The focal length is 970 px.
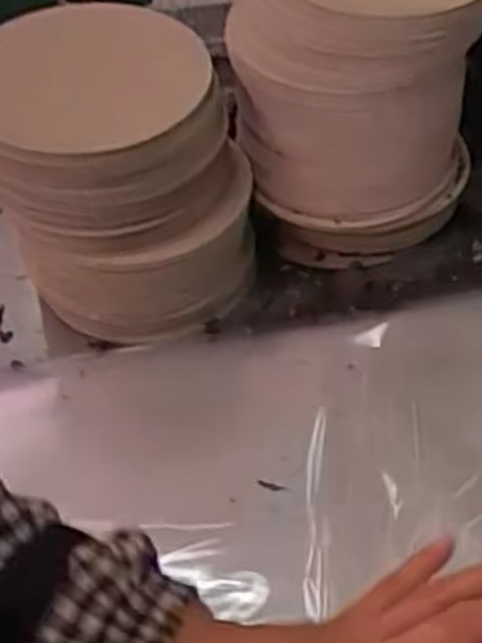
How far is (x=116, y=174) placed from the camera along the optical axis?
1.907 ft

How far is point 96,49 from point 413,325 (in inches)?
10.60

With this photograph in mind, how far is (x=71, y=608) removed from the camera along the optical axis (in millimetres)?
380

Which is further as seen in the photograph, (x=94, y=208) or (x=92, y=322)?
(x=92, y=322)

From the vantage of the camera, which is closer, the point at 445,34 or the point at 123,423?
the point at 445,34

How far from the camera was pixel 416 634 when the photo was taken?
38.9cm

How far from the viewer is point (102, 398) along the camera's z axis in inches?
25.40

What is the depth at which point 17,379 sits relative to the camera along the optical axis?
2.190 feet

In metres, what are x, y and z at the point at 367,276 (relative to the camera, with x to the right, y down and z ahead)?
(0.092, -0.032, 0.695)

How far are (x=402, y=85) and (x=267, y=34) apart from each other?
0.089 meters

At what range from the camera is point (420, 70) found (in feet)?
1.925

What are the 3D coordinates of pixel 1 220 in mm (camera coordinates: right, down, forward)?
(-186, -78, 785)

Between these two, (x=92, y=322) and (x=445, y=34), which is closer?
(x=445, y=34)

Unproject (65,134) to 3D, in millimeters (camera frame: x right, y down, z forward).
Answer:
(-101, -107, 580)

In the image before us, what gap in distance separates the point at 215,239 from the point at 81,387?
0.133 m

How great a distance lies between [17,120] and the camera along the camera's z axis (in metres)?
0.590

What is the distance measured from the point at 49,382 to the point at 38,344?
0.046 metres

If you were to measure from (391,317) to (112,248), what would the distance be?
0.193 m

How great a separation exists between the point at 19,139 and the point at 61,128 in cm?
2.4

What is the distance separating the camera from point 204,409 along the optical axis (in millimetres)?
627

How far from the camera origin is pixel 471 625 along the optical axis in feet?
1.268
